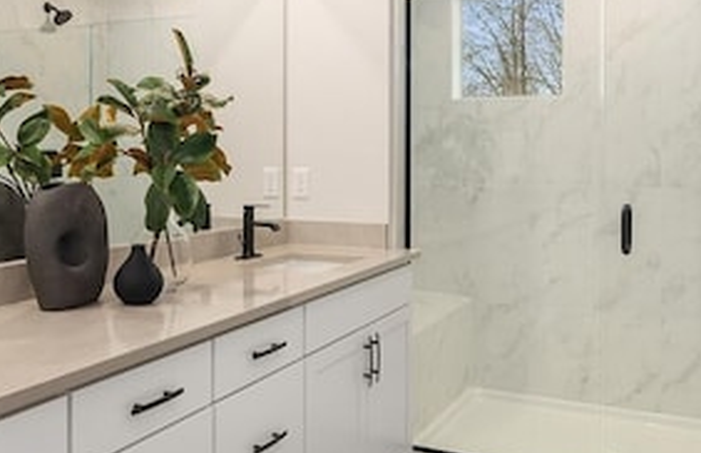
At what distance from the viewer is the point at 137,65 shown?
7.82 feet

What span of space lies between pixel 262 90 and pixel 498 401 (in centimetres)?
184

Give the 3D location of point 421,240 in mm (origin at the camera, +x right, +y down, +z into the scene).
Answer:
(303, 50, 3348)

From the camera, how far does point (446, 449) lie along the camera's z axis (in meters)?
3.20

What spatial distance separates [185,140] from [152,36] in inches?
22.8

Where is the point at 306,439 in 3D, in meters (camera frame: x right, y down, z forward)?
(-0.13, 0.59, 2.18)

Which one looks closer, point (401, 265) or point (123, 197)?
point (123, 197)

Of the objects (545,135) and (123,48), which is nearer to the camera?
(123,48)

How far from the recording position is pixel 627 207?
10.6ft

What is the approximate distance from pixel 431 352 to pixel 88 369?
7.28 ft

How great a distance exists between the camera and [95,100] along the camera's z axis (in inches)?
86.2

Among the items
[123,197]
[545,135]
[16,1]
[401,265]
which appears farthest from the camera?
[545,135]

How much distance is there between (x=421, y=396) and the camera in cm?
329

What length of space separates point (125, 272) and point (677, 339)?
2478 millimetres

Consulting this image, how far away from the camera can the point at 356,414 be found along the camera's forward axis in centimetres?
249

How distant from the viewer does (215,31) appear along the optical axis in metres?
2.71

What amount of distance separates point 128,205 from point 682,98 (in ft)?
7.35

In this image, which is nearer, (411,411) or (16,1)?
(16,1)

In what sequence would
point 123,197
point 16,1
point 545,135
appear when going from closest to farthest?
point 16,1 → point 123,197 → point 545,135

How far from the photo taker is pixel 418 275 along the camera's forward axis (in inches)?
133

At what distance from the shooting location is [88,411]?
1371 mm

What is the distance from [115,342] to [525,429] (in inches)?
92.8

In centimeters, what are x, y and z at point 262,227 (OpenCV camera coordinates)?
(-35, 0, 294)
